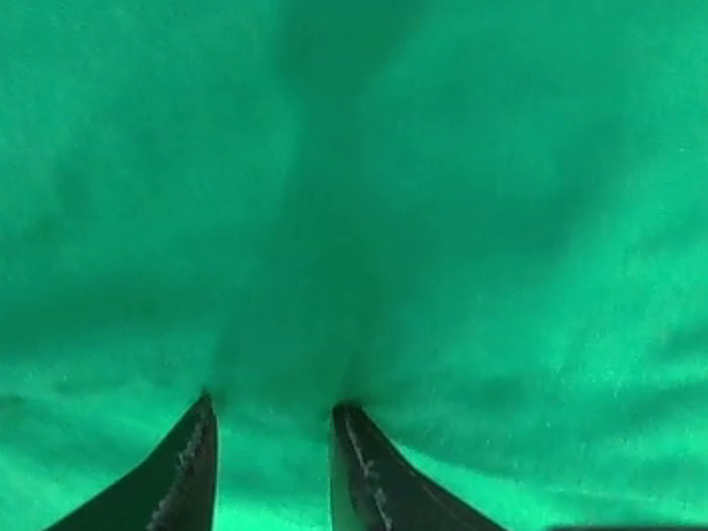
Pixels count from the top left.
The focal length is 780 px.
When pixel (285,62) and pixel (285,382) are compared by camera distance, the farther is pixel (285,382).
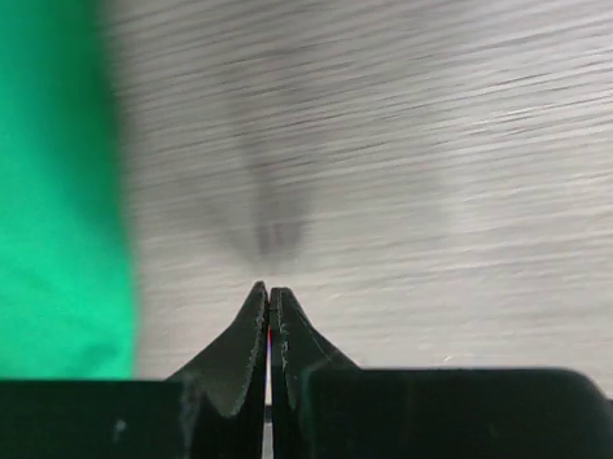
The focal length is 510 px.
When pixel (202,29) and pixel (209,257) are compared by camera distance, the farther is pixel (209,257).
